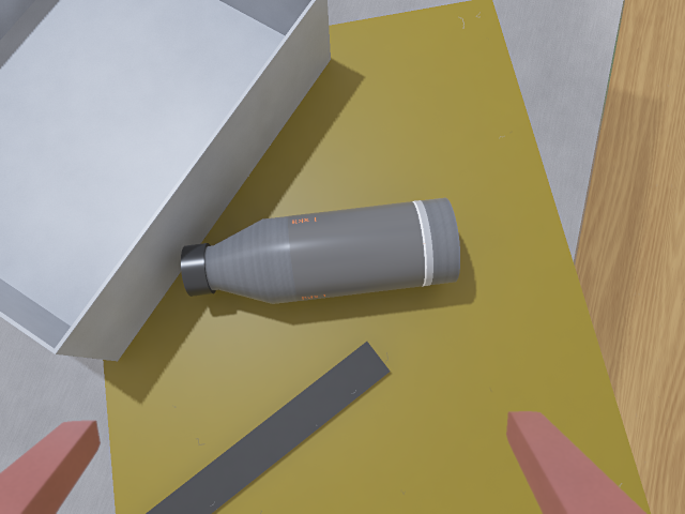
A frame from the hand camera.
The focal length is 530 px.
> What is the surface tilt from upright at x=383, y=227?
around 78 degrees
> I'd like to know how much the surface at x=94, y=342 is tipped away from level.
around 90 degrees
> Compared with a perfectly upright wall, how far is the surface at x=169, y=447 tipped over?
around 90 degrees
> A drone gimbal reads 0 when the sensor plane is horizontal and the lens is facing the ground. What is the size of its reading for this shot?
around 14 degrees
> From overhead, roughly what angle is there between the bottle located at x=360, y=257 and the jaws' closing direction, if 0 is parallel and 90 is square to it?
around 6 degrees
